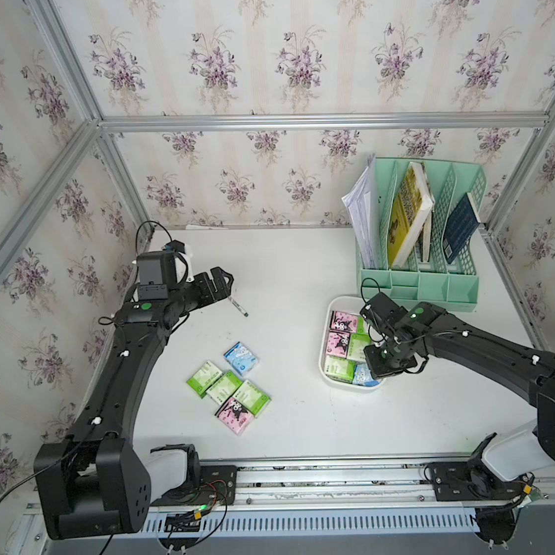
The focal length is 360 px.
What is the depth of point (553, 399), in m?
0.42
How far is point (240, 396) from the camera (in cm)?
84.3
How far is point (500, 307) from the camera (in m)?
1.02
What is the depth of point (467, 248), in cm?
107.7
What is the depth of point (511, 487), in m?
0.74
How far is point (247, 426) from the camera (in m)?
0.82
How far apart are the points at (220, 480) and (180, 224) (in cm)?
81.5
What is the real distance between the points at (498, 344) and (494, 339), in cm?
1.7
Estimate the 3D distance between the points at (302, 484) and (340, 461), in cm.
9.5
